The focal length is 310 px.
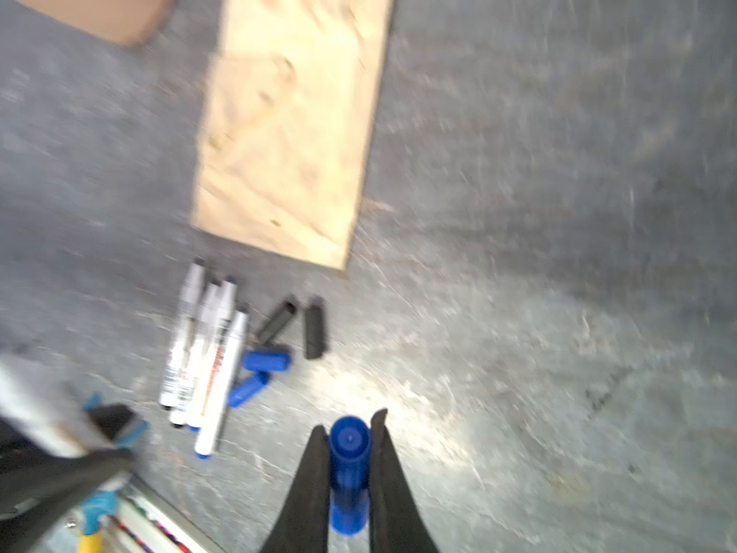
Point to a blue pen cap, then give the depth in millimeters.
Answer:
(349, 459), 82 millimeters

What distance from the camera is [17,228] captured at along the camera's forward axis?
314mm

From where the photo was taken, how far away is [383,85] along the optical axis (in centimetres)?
20.6

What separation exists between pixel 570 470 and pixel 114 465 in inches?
9.42

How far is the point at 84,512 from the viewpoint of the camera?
0.28 m

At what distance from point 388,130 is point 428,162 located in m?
0.03

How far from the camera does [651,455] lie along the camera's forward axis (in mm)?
183

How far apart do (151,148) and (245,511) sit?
302 mm

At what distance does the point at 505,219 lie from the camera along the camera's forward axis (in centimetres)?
19.3

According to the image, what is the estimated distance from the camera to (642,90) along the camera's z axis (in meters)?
0.17

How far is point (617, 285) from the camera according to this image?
0.595ft

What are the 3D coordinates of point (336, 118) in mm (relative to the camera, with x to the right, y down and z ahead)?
(-22, -103, 210)

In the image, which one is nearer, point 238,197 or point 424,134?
point 424,134

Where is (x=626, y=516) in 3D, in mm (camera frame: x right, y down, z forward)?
(142, 125, 187)

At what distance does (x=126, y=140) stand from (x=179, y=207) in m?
0.09

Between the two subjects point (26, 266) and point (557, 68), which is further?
point (26, 266)

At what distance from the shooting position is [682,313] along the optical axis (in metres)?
0.17

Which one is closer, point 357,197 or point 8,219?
point 357,197
